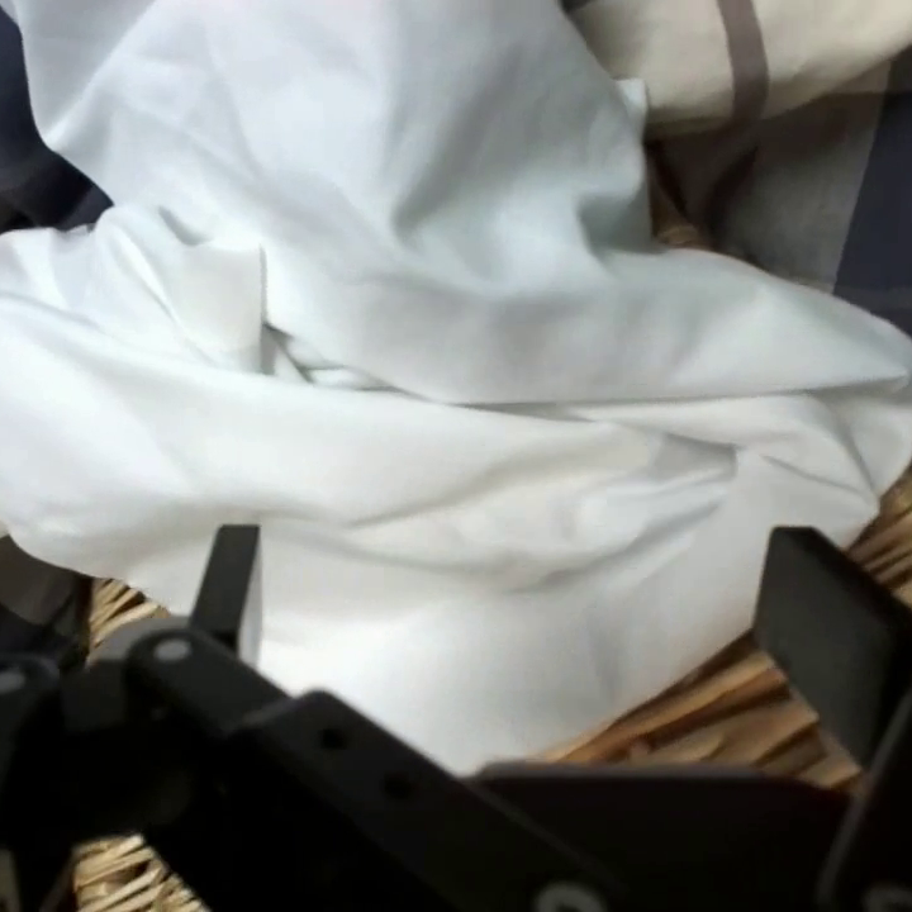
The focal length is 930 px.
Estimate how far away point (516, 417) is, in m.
0.224
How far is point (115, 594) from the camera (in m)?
0.430
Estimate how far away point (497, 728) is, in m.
0.260
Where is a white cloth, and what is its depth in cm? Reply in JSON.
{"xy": [370, 346], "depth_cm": 21.7}
